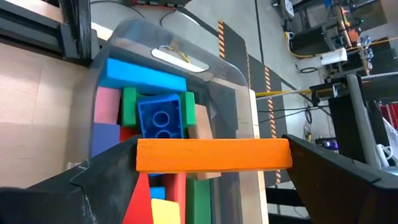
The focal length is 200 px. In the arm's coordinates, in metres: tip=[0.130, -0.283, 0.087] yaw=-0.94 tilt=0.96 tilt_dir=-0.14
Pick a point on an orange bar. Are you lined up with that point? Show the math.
Orange bar: at (213, 155)
Spot straight below the gripper: (217, 145)
Offset right in the picture ≈ -0.016 m
Offset up in the picture ≈ -0.006 m
Picture right, in the arm's axes = (cos(yaw), sin(yaw)) = (cos(-0.94), sin(-0.94)) = (0.590, -0.808)
Picture up, in the arm's axes = (-sin(yaw), cos(yaw)) = (0.808, 0.590)
Move = offset right × picture right + offset up × picture up = -0.016 × (0.590, -0.808) + (-0.006) × (0.808, 0.590) = (-0.014, 0.009) m
New position = tip + move = (0.130, -0.283) + (-0.014, 0.009) = (0.116, -0.274) m
Length of the move = √((-0.014)² + 0.009²) = 0.017 m
Lined up (within 0.02 m)? 0.017 < 0.02, so yes
